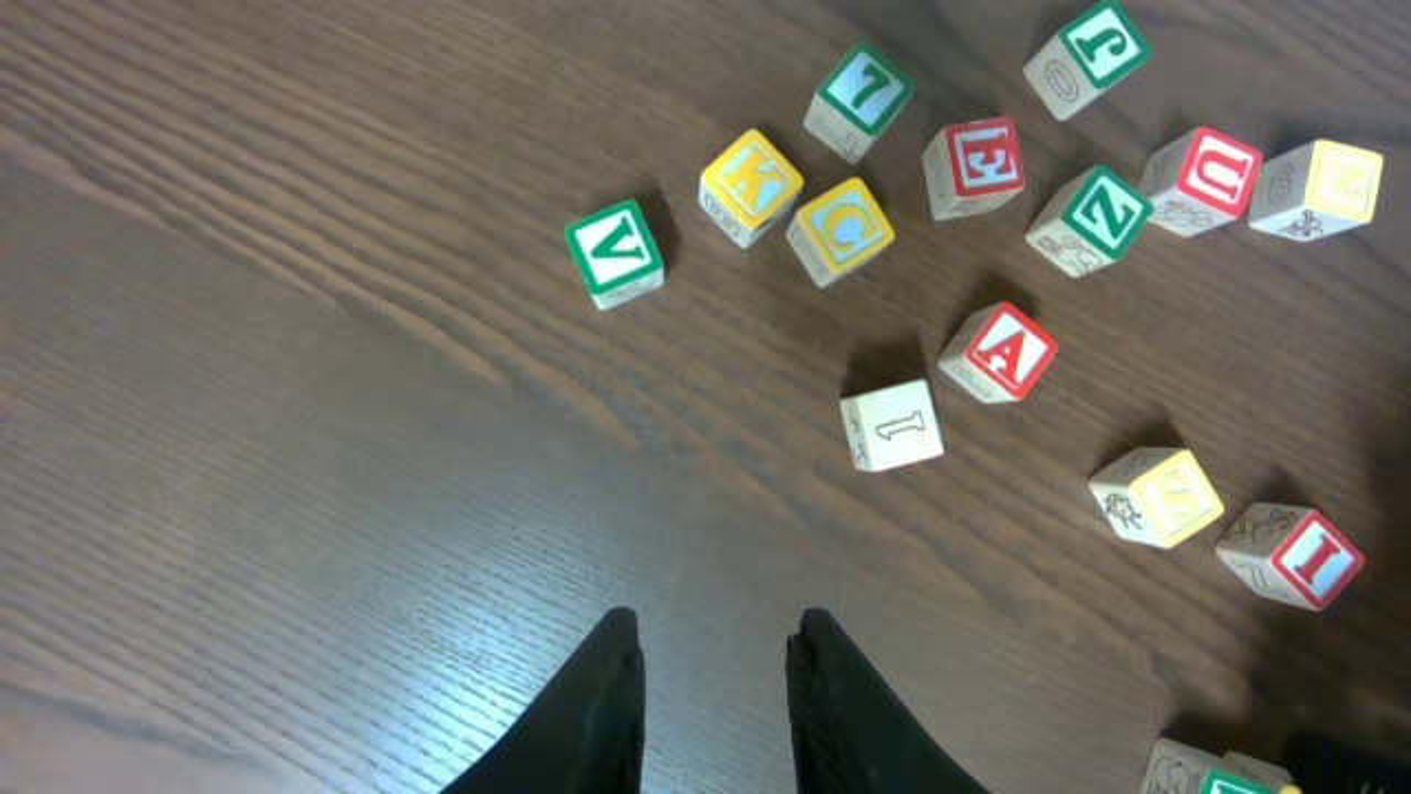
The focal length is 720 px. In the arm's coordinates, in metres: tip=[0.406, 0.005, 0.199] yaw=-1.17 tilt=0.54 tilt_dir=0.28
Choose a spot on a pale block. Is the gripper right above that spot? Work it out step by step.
Pale block: pixel (889, 415)
Going straight down, the gripper lands at: (669, 517)
Gap right in the picture ~ 0.083 m
Gap up in the picture ~ 0.043 m
Picture right, in the arm's axes = (cos(yaw), sin(yaw)) = (cos(-1.17), sin(-1.17)) = (0.390, -0.921)
Picture up, in the arm's axes = (-sin(yaw), cos(yaw)) = (0.921, 0.390)
Move = gap right * picture right + gap up * picture up = 0.083 * (0.390, -0.921) + 0.043 * (0.921, 0.390) = (0.072, -0.060) m
Goal = tip + move = (0.406, 0.005) + (0.072, -0.060) = (0.478, -0.055) m
Distance to move = sqrt(0.072**2 + (-0.060)**2) = 0.094 m
Lined up (within 0.02 m)? 0.094 >= 0.02, so no
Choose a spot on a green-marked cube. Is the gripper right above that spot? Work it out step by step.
Green-marked cube: pixel (609, 239)
Going straight down, the gripper lands at: (669, 517)
Gap right in the picture ~ -0.026 m
Gap up in the picture ~ 0.109 m
Picture right, in the arm's axes = (cos(yaw), sin(yaw)) = (cos(-1.17), sin(-1.17)) = (0.390, -0.921)
Picture up, in the arm's axes = (-sin(yaw), cos(yaw)) = (0.921, 0.390)
Move = gap right * picture right + gap up * picture up = -0.026 * (0.390, -0.921) + 0.109 * (0.921, 0.390) = (0.090, 0.066) m
Goal = tip + move = (0.406, 0.005) + (0.090, 0.066) = (0.496, 0.071) m
Distance to move = sqrt(0.090**2 + 0.066**2) = 0.112 m
Lined up (within 0.02 m)? 0.112 >= 0.02, so no
